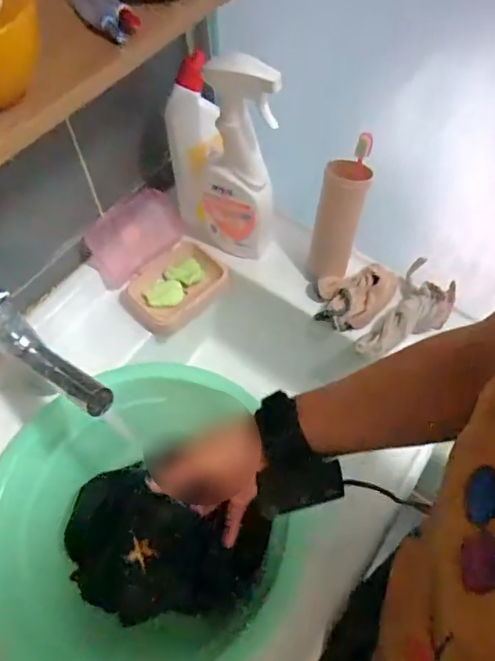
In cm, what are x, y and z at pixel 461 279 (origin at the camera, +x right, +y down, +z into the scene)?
(28.5, -6.9, 68.9)

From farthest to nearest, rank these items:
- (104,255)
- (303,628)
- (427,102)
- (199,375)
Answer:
(104,255)
(199,375)
(427,102)
(303,628)

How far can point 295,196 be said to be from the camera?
68.1 centimetres

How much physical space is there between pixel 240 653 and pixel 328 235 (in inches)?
19.19

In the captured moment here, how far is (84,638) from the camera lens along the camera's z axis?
1.843 ft

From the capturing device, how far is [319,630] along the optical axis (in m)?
0.488

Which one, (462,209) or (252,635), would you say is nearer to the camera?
(252,635)

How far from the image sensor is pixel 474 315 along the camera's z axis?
0.701 metres

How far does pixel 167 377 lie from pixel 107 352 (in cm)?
16.9

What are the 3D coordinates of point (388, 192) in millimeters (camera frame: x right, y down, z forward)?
(177, -173, 651)

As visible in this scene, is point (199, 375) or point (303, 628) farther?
point (199, 375)

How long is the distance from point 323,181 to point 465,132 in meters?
0.170

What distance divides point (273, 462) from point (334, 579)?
16.0 cm

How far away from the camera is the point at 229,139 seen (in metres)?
0.583

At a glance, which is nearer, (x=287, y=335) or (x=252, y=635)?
(x=252, y=635)

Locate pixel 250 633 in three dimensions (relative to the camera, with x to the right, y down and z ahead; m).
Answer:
(0.003, 0.285, 0.502)

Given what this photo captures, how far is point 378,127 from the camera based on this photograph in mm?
585

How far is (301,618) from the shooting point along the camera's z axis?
0.496 m

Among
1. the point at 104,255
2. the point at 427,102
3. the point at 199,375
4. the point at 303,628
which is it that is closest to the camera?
the point at 303,628

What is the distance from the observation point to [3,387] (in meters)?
0.630

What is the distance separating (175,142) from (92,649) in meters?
0.571

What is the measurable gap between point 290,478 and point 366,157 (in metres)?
0.393

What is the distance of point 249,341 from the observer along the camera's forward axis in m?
0.768
